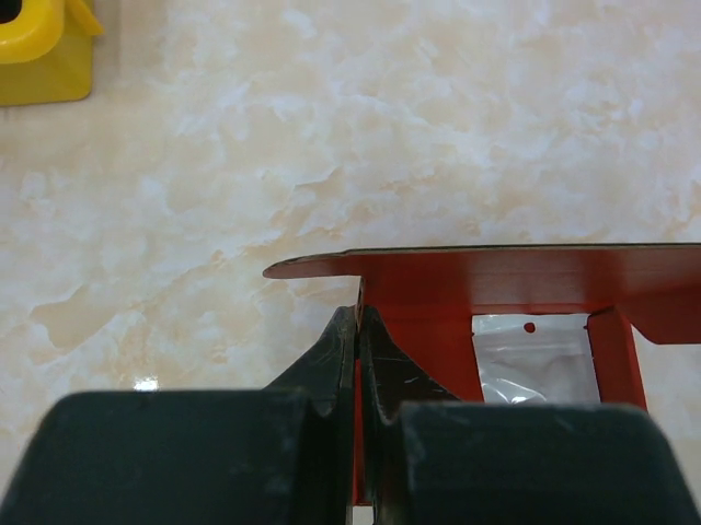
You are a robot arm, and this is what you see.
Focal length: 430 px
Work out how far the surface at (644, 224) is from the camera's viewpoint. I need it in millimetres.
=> 237
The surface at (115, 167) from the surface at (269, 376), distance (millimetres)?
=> 145
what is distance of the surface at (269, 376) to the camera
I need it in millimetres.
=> 214
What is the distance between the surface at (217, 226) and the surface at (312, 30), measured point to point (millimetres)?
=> 136
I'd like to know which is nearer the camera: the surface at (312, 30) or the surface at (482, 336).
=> surface at (482, 336)
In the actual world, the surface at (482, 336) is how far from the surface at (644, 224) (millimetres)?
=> 118
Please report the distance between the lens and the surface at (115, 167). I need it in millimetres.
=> 237
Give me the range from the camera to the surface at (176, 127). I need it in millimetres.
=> 244
